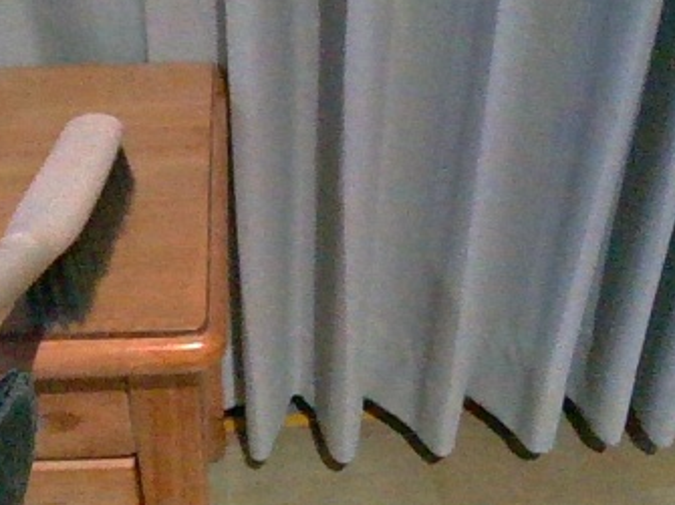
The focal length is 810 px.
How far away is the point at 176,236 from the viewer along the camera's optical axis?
48.1 cm

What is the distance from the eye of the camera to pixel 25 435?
97 mm

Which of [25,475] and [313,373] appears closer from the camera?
[25,475]

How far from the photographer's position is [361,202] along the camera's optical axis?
0.817 metres

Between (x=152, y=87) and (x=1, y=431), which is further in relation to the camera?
(x=152, y=87)

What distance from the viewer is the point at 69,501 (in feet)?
1.571

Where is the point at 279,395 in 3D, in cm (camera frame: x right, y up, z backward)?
(-7.3, -17.6, -99.7)

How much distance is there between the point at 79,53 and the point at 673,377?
0.793m

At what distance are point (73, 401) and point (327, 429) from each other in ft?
2.008

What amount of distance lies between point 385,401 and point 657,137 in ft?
1.526

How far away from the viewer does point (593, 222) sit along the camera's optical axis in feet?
2.804

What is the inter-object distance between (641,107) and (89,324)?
0.637m

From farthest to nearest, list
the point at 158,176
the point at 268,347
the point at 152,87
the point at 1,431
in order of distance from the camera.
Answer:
the point at 268,347 → the point at 152,87 → the point at 158,176 → the point at 1,431

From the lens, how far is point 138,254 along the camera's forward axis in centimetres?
46.3

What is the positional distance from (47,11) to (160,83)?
145 mm

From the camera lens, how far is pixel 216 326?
0.428 m

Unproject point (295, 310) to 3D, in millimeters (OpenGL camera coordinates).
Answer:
(-51, -68, -942)

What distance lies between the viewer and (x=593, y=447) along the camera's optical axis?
109.6 centimetres

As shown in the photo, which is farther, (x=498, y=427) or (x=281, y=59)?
(x=498, y=427)

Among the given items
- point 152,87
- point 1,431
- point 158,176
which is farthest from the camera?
point 152,87

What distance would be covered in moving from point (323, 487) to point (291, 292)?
10.86 inches

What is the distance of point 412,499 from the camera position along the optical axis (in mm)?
1015

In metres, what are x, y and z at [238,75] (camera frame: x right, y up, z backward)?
(-0.093, 0.166, -0.740)
